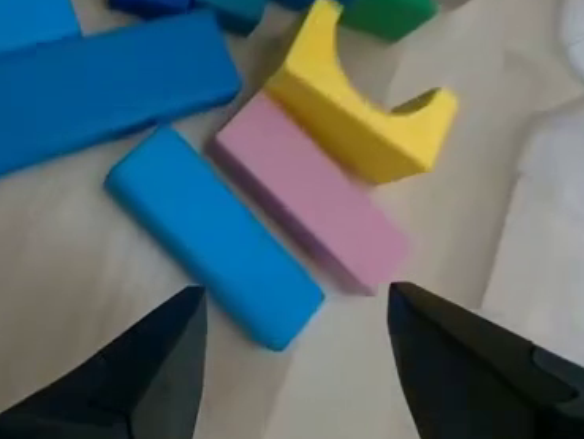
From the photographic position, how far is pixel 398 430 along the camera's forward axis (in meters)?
0.192

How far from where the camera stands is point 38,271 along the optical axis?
14.4cm

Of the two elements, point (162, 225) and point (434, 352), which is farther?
point (162, 225)

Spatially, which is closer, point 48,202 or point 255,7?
point 48,202

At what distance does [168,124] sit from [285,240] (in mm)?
55

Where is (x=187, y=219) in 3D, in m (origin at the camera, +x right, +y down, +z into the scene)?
(-0.031, 0.000, 0.151)

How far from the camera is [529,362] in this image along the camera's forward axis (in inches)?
2.92

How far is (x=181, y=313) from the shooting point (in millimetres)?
89

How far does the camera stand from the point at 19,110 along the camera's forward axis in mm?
135

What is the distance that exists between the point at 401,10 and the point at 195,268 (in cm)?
11.5

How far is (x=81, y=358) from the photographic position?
14.7cm

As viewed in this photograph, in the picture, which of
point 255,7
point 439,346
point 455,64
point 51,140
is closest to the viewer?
point 439,346

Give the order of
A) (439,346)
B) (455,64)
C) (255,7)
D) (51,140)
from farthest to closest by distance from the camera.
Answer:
(455,64) > (255,7) > (51,140) > (439,346)

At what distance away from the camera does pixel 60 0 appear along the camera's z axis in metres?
0.142

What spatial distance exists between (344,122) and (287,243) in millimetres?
44

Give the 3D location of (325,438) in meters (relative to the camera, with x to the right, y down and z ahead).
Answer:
(0.011, 0.075, 0.179)

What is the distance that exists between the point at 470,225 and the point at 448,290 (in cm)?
2.9

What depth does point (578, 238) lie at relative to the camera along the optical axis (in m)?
0.241

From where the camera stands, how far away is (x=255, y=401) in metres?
0.170

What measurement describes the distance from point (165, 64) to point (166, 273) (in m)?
0.065

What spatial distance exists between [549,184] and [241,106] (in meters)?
0.146

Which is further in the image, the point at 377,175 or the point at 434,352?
the point at 377,175

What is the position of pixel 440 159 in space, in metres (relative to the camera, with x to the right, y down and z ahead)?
(0.059, -0.024, 0.213)
